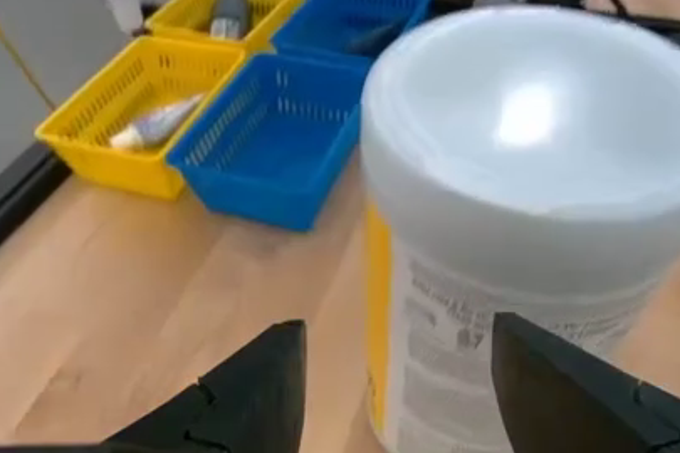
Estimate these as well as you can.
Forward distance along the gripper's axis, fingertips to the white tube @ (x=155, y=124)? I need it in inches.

About 14.9 in, forward only.

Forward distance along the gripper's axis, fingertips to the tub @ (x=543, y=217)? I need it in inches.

About 0.9 in, forward only.

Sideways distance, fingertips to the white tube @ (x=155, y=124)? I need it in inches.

Probably 6.9 in to the left.

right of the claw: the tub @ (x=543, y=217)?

yes

